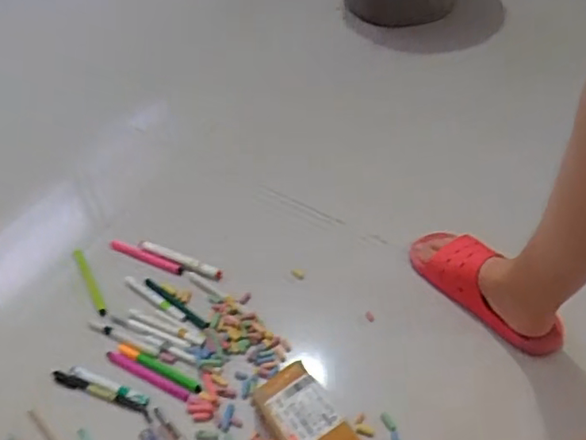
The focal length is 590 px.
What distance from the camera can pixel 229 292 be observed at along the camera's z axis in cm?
97.6

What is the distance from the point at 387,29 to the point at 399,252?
66.5 centimetres

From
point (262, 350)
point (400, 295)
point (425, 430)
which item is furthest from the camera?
point (400, 295)

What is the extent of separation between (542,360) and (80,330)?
680 mm

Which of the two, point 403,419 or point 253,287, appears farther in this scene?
point 253,287

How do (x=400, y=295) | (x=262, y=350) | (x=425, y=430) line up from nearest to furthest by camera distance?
(x=425, y=430) < (x=262, y=350) < (x=400, y=295)

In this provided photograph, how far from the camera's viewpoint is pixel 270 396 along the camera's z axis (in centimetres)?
76.7

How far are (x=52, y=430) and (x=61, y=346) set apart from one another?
0.410ft

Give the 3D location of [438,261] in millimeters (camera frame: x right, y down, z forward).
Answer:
(229, 66, 935)

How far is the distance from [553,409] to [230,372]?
446 millimetres

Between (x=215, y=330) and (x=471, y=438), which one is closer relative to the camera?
(x=471, y=438)

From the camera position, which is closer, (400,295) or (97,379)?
(97,379)

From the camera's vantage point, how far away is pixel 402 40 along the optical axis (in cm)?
144.8

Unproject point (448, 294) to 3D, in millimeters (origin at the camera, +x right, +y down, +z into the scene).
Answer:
(245, 117, 940)

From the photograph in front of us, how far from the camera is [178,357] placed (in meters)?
0.87

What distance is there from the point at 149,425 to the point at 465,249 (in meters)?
0.52

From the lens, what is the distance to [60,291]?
0.94 metres

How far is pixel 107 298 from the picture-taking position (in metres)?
0.94

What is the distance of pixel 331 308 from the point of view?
0.95 meters

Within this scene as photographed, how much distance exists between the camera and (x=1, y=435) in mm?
802

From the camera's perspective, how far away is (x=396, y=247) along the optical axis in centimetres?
100.3

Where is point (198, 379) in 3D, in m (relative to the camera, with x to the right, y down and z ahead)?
(-0.135, 0.227, 0.844)

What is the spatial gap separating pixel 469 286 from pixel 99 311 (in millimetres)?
571
